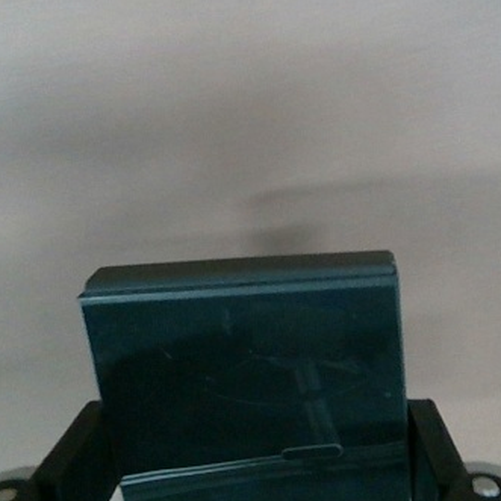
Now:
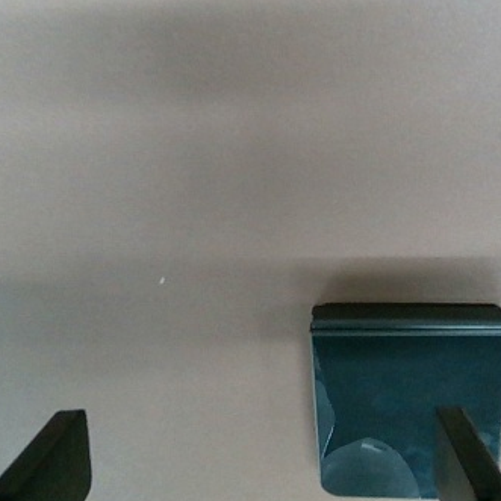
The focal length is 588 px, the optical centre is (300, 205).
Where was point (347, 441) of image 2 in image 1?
out of view
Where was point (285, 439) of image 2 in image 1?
out of view
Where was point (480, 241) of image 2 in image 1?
out of view
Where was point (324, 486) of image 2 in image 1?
out of view
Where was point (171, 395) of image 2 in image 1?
out of view
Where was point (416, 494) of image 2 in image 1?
out of view
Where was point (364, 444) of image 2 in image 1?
out of view
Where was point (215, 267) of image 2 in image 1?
out of view
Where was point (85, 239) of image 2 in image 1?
out of view
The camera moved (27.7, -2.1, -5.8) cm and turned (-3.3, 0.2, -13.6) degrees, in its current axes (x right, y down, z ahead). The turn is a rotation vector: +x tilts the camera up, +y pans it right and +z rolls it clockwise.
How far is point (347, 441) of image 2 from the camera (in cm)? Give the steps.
Match in image 1: out of view, so can't triangulate
Estimated depth: about 23.5 cm
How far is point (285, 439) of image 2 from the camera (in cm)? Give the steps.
Match in image 1: out of view, so can't triangulate
Estimated depth: about 25.5 cm
